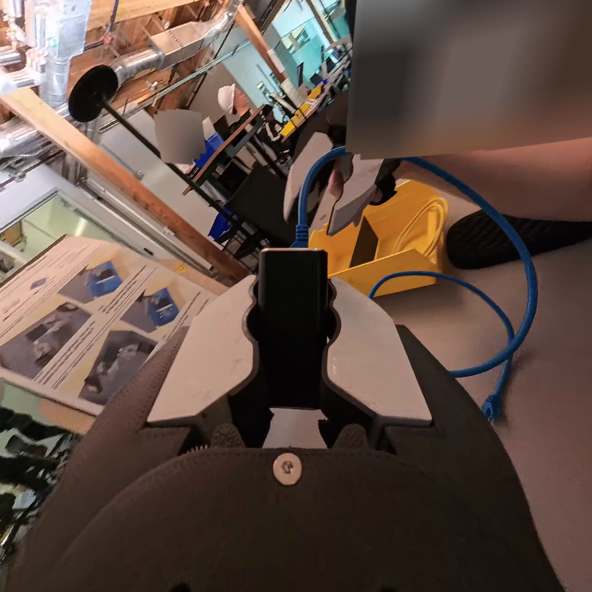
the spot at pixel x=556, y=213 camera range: 30.3 centimeters.
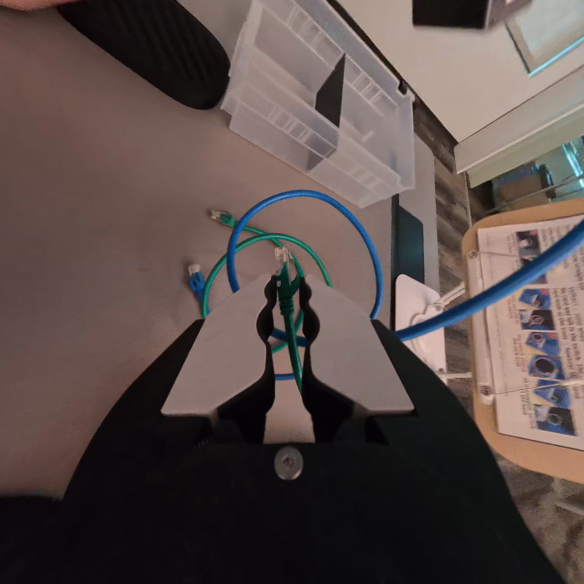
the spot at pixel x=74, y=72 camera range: 25.1 centimeters.
